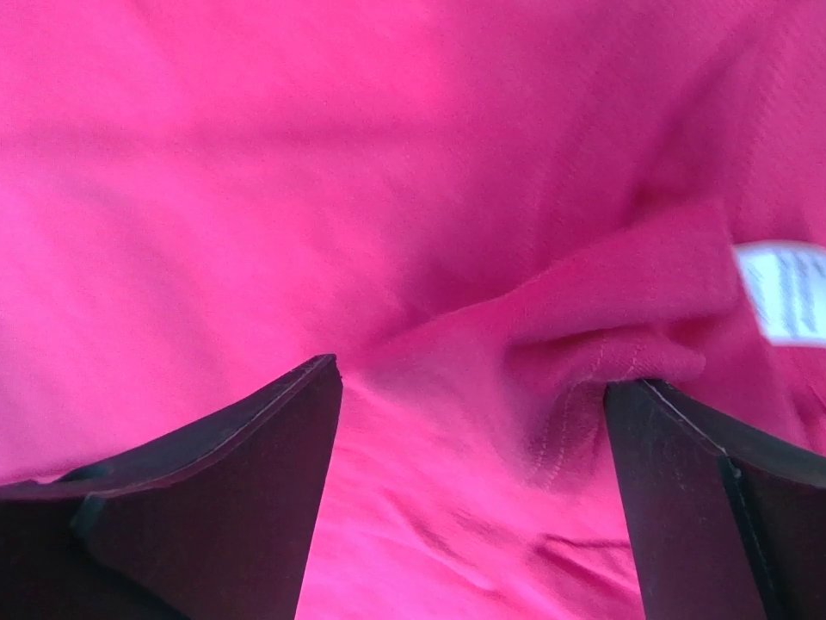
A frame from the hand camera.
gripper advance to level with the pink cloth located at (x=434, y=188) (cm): 5
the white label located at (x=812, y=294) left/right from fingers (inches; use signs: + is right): +3
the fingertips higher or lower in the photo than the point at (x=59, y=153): lower
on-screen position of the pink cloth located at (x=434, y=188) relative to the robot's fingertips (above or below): above
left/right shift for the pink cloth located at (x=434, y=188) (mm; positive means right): -10
